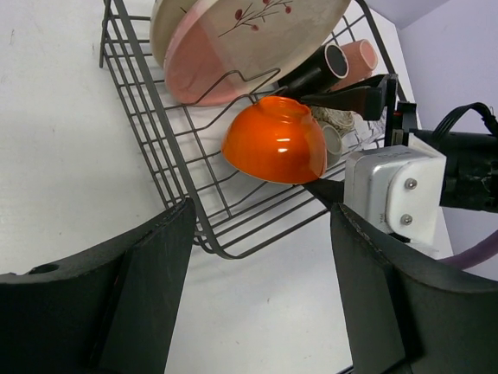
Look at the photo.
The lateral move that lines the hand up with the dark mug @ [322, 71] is 6.2 centimetres to the right.
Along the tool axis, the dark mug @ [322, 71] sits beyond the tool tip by 29.0 centimetres.
